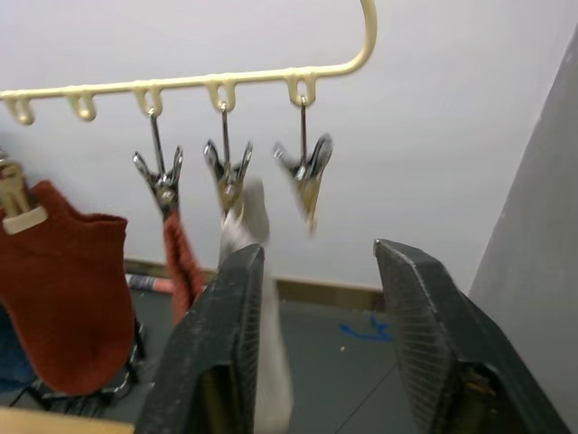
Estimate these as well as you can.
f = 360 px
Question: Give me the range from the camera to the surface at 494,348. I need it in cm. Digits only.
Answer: 6.1

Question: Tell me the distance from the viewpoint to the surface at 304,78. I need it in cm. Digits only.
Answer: 22.2

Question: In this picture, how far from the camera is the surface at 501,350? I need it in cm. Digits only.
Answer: 6.1

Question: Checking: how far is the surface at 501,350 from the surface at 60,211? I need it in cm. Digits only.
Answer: 25.9

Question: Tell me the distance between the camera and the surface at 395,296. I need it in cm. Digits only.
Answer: 8.7

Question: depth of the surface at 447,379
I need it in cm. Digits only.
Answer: 6.2

